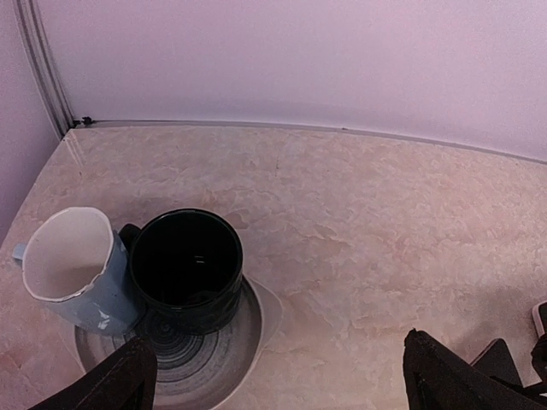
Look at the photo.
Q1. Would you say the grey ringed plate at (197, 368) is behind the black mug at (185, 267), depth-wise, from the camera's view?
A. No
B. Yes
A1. A. No

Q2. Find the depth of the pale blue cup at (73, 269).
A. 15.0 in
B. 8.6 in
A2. B. 8.6 in

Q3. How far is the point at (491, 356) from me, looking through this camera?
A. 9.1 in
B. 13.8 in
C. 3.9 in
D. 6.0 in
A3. A. 9.1 in

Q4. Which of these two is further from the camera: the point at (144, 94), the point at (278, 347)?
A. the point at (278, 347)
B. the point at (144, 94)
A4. B. the point at (144, 94)

